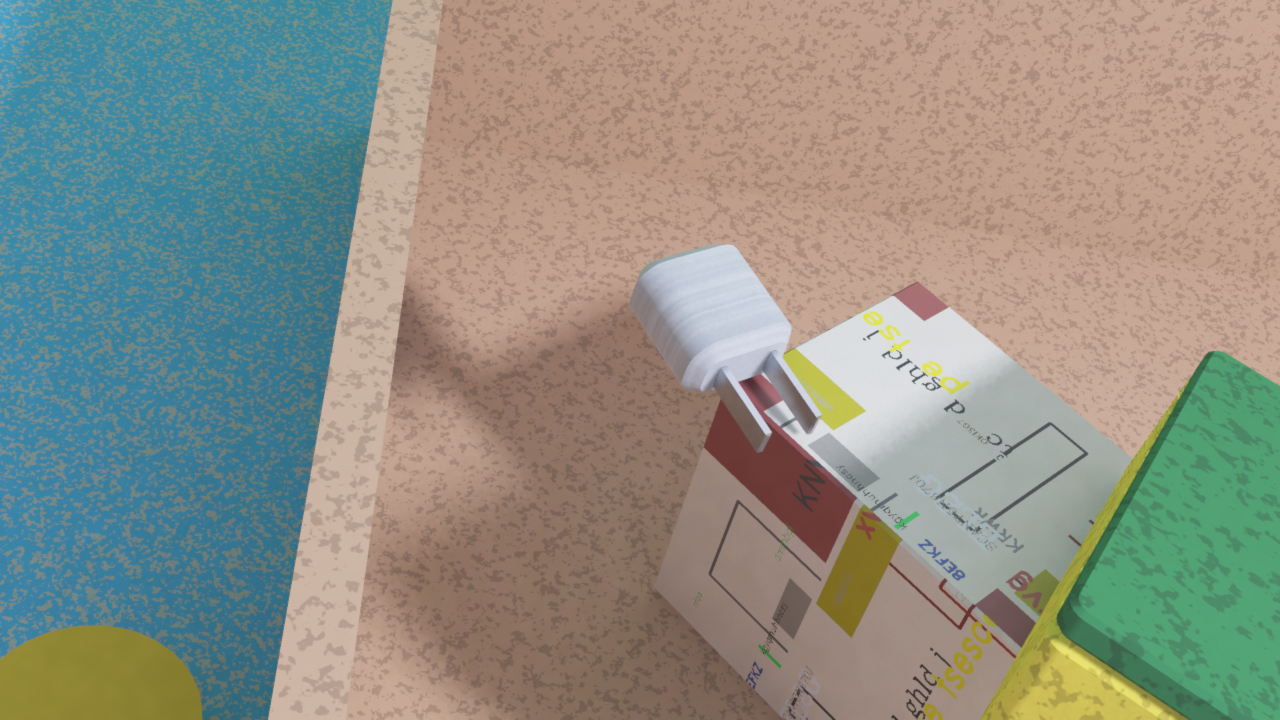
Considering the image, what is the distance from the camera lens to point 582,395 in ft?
1.482

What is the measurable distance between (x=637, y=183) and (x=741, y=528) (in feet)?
0.562

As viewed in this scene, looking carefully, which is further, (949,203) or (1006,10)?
(949,203)

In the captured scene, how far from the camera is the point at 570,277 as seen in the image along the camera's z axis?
19.04 inches

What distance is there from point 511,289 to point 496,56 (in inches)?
2.76

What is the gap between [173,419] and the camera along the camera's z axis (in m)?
0.421

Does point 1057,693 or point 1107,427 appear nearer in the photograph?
point 1057,693

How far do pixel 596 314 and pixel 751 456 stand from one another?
121 mm

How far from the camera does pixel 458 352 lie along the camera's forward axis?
45.3cm

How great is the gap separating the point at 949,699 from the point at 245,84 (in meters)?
0.293

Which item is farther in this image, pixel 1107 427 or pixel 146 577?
pixel 1107 427

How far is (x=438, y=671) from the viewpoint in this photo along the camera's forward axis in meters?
0.382

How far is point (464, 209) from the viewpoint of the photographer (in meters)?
0.495

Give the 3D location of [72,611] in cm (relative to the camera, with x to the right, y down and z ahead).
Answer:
(-12.5, 5.5, 37.6)

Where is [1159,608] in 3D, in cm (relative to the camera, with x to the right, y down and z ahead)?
(8.0, 3.8, 26.4)

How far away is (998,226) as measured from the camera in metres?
0.538

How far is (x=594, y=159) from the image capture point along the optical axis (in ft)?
1.701

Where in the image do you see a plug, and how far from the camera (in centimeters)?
[720, 332], 34.8 centimeters
